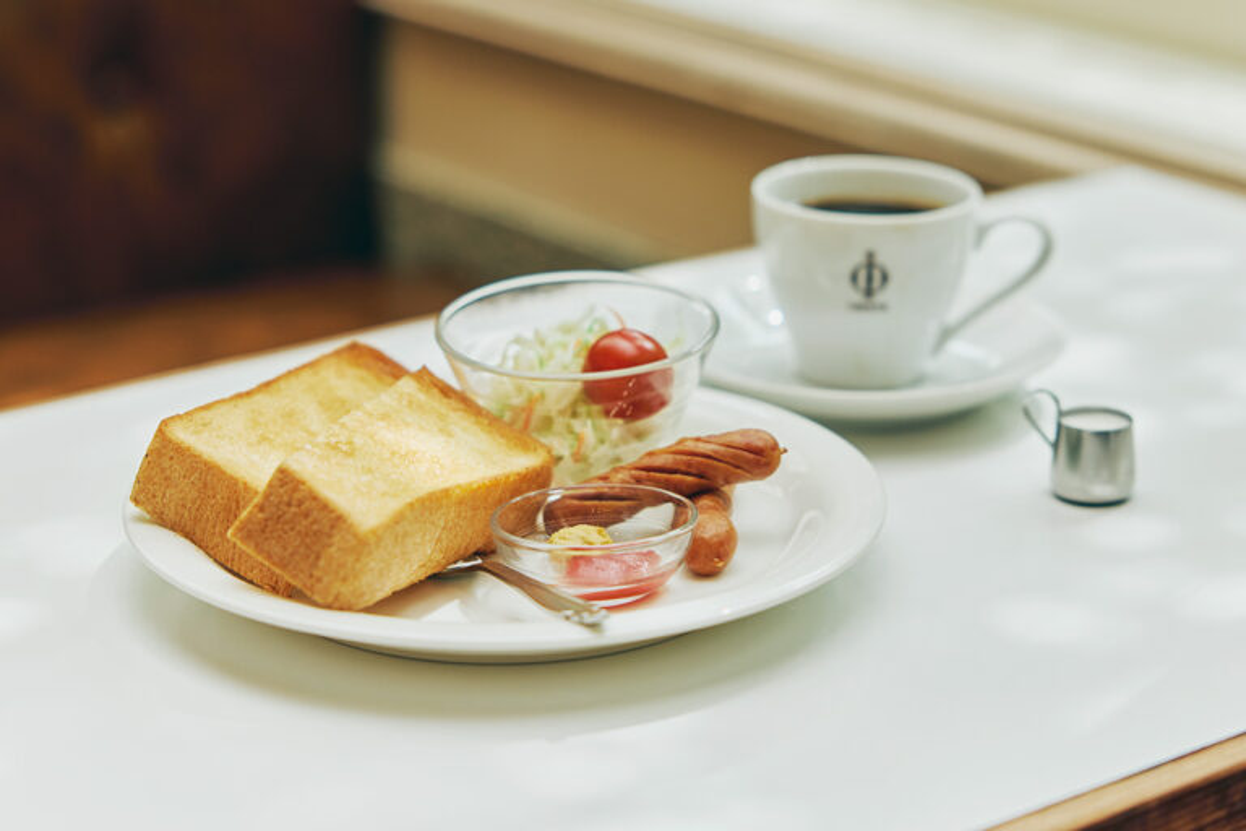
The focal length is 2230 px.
depth check: the grilled sausage at (672, 476) vs the white coffee cup at (873, 262), which is farther the white coffee cup
Could you figure out which of the silver fork at (532, 589) and the small glass dish at (550, 349) is farther away? the small glass dish
Guess how far the white plate at (515, 630) is from the lens. 682 millimeters
In three-dimensional space, how far apart are the grilled sausage at (672, 476) and the white coffee cup at (873, 262)? 181 millimeters
How far is the silver fork at (532, 589) away from the white plate at (515, 630)? 34 millimeters
how far is it the small glass dish at (550, 349) to the surface at (77, 708) 245 millimeters
